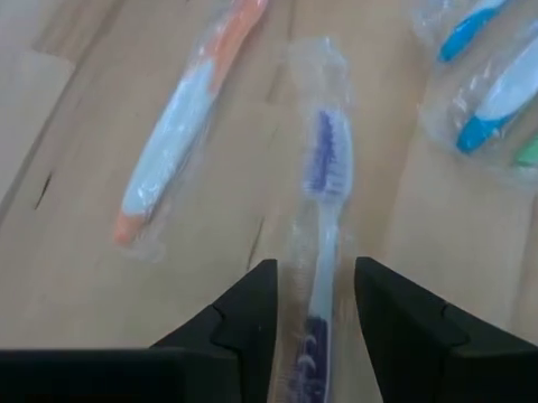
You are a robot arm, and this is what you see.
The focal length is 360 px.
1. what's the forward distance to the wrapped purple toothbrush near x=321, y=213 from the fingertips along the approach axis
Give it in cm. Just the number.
1.6
